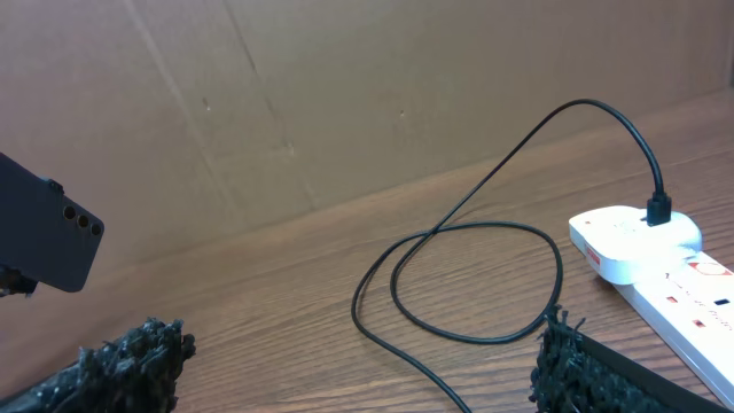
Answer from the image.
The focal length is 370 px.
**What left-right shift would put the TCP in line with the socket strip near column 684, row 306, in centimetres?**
right by 21.5 centimeters

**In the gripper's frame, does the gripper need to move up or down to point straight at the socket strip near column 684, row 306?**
down

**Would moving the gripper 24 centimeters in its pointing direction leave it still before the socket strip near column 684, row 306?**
nope

